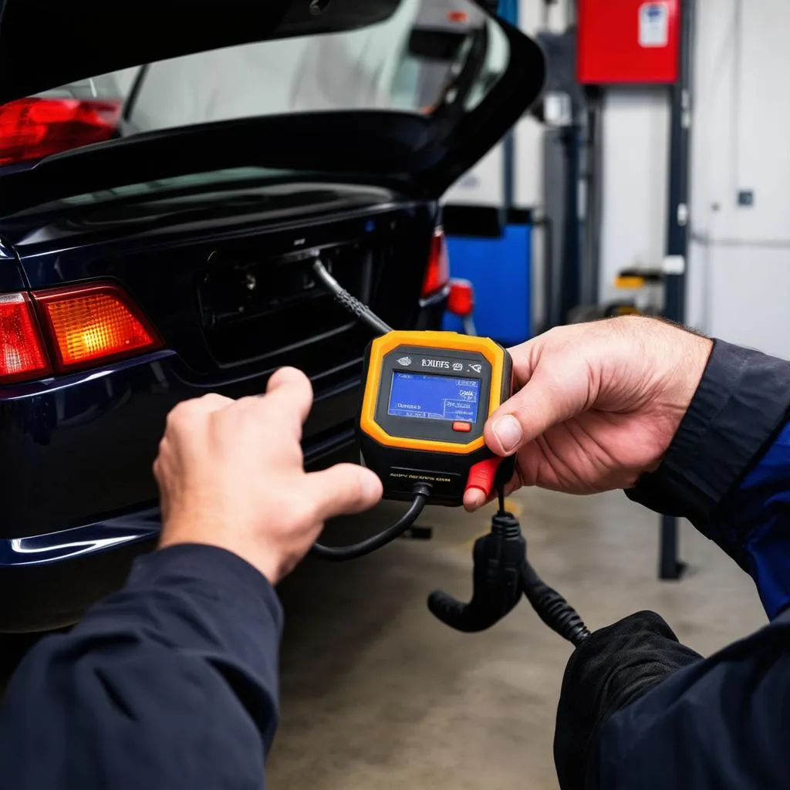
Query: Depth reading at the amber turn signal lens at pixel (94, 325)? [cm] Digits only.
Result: 282
